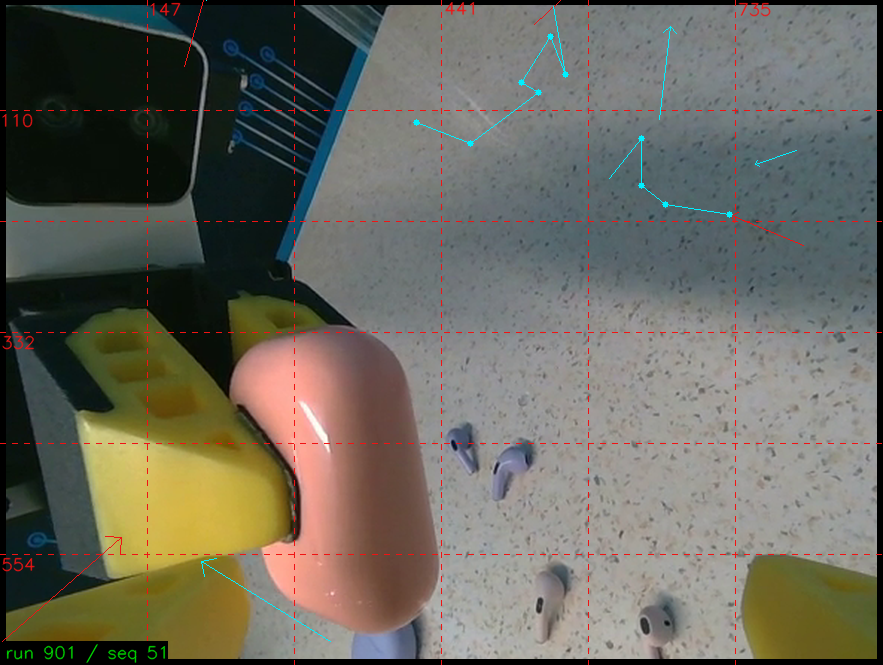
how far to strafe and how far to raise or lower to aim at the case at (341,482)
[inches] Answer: 1.0 in left, 0.4 in up
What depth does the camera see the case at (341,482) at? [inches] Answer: Approximately 3.9 in
